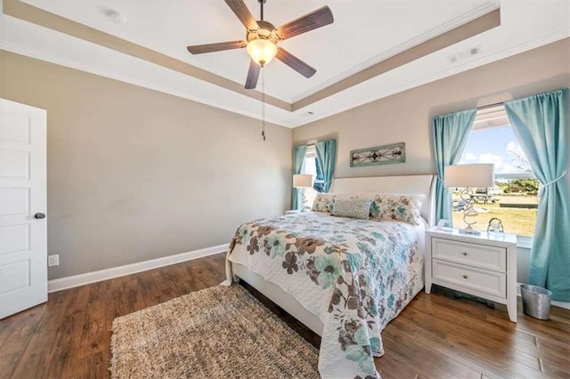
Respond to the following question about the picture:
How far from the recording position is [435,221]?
9.18ft

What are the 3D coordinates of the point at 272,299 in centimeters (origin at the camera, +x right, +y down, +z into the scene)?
(-13, 110, 207)

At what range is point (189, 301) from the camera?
7.25ft

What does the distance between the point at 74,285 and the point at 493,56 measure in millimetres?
5639

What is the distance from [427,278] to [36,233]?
421 cm

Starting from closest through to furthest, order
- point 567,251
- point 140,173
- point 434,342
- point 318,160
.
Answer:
1. point 434,342
2. point 567,251
3. point 140,173
4. point 318,160

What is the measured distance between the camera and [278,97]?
4051mm

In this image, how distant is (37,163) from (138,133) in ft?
3.61

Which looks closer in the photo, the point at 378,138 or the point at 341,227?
the point at 341,227

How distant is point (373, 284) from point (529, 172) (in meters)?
2.34

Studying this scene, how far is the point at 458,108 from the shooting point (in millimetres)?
2678

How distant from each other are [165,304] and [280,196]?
315 cm

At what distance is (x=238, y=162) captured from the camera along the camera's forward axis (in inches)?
162

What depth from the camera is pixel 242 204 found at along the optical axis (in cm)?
419

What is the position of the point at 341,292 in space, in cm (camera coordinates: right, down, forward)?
(37, 67, 136)

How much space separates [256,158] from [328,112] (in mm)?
1767

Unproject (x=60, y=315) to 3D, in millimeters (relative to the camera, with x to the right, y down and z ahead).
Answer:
(-2131, 1194, 1970)

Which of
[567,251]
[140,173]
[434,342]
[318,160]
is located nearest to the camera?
[434,342]

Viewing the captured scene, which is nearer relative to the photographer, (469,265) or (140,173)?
(469,265)

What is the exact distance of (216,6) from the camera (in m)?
2.03

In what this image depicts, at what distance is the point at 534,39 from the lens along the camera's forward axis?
83.9 inches

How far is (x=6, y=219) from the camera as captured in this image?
1.97 m
